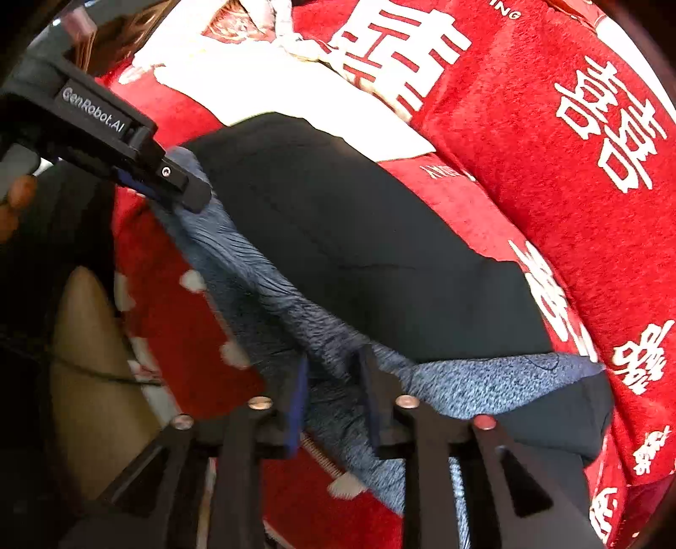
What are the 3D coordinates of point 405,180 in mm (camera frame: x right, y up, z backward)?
(91, 135, -294)

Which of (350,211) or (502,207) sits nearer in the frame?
(350,211)

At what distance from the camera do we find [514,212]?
37.1 cm

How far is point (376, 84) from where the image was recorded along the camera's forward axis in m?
0.43

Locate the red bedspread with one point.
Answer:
(549,168)

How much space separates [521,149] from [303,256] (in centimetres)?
42.8

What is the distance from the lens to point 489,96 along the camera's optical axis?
308 mm

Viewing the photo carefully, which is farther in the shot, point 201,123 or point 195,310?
point 201,123

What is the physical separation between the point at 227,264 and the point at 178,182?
0.228 ft

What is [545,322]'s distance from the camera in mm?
249

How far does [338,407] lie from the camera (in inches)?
4.70

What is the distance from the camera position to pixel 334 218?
0.17 metres

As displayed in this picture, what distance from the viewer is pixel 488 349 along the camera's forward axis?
0.15 m

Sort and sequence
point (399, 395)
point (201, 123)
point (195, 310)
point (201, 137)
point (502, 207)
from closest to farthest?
point (399, 395) → point (195, 310) → point (201, 137) → point (201, 123) → point (502, 207)

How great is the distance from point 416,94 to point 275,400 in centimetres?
56.9

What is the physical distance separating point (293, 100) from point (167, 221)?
0.997 ft

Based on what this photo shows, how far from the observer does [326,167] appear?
0.20 metres

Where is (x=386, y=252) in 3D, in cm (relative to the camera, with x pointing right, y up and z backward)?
(3.5, 2.4, -16.6)
